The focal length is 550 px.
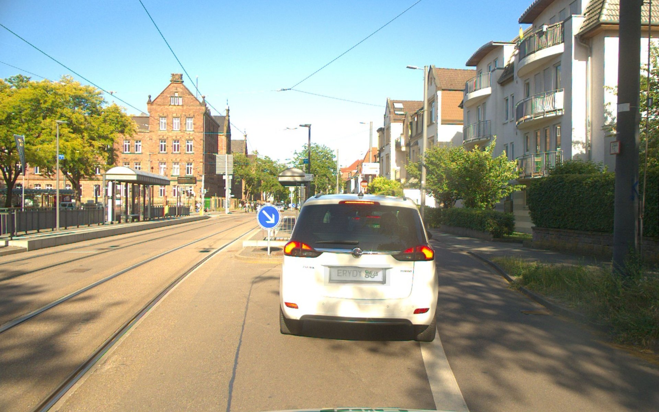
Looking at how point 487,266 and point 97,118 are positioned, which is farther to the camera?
point 97,118

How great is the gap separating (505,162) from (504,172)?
5.80 metres

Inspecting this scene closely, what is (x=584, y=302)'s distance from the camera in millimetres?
8491

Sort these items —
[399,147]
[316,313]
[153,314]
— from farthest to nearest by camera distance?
[399,147] > [153,314] > [316,313]

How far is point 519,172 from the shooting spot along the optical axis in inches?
1120

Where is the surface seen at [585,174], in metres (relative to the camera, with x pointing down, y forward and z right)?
(-0.82, 16.70, 7.54)

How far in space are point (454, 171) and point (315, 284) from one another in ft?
84.1

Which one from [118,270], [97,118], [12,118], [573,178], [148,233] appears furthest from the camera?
[97,118]

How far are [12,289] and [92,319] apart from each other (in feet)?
11.2

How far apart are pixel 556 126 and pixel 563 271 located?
18094 millimetres

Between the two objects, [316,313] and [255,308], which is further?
[255,308]

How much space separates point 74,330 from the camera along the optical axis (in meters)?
6.70

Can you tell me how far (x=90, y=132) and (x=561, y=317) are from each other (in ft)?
182

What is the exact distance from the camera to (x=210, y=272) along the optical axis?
487 inches

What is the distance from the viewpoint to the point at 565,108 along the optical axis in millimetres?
25672

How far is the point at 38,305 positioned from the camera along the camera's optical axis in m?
8.34

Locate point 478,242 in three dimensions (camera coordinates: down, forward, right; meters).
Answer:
(1.56, 22.99, 5.97)

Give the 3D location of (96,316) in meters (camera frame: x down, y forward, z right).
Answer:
(1.47, 7.51, -3.23)

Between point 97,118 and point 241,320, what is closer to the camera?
point 241,320

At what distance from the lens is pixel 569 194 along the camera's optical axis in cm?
1658

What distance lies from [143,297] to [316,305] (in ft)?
14.8

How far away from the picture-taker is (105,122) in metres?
57.2

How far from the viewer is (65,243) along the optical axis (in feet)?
64.6
